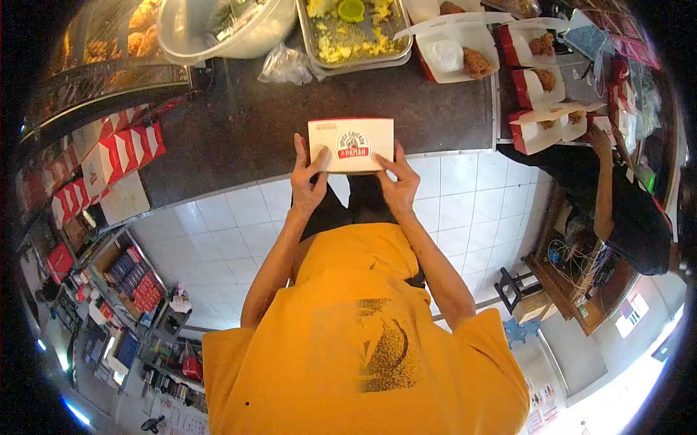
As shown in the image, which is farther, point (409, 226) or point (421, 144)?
point (421, 144)

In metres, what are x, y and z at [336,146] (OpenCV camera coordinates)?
(-0.038, -0.145, 0.447)

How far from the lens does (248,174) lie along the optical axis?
0.534 metres

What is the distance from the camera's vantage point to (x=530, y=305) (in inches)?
66.27

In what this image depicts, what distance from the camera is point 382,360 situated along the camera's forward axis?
0.666ft

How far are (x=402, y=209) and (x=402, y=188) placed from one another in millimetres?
43

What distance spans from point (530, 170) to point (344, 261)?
186.9cm

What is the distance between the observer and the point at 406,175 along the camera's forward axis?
1.480 ft

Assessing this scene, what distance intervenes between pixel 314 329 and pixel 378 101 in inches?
18.55

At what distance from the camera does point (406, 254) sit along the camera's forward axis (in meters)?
0.457

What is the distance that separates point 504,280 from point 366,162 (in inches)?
92.57

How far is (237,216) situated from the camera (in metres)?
1.482

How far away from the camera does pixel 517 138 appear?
1.567 ft

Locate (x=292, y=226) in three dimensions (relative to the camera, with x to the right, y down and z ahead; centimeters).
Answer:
(-13.1, 2.2, 45.8)

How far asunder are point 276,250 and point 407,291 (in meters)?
0.266

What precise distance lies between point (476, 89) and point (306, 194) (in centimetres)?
49.4

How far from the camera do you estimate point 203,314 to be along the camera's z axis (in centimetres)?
201.3

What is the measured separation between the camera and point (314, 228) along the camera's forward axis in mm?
569

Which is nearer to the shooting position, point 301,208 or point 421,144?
point 301,208

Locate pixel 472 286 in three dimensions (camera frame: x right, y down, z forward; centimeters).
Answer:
(125.0, 74.7, 206.6)
